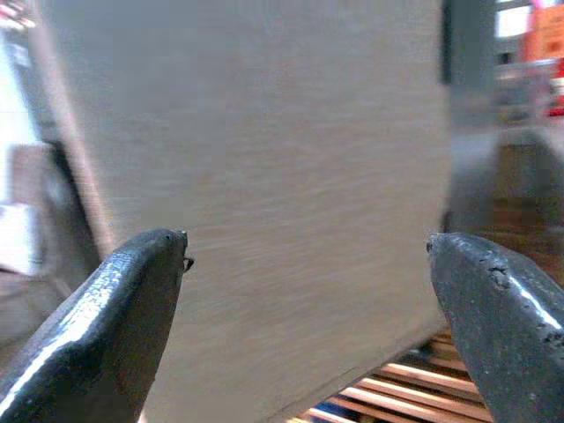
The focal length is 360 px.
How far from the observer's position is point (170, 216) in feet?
0.74

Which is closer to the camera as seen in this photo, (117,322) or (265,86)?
(117,322)

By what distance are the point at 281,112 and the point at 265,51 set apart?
41 mm

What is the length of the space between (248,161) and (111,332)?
193mm

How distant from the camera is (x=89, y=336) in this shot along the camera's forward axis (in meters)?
0.06

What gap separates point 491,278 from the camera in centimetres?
7.1

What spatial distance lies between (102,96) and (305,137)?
0.14 metres

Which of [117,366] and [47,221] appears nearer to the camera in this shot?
[117,366]

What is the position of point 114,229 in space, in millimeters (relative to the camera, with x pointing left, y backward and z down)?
(101, -214, 13)

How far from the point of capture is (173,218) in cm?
22.6

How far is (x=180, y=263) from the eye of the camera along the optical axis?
94 mm

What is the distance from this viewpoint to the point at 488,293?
0.07 metres

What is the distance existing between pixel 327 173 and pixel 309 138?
0.03 metres

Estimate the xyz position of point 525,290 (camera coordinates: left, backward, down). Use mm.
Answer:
(-44, -64, 15)

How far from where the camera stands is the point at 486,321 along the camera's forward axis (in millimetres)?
74

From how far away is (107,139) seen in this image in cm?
20.7

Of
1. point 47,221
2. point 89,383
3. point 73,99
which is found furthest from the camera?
point 47,221

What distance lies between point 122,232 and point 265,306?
0.372 feet

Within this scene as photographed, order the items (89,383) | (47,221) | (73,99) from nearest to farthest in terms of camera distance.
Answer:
(89,383) < (73,99) < (47,221)

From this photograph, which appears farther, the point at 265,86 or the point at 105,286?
the point at 265,86

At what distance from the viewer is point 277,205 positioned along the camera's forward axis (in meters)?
0.26

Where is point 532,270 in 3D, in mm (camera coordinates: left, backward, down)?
(-49, -70, 12)
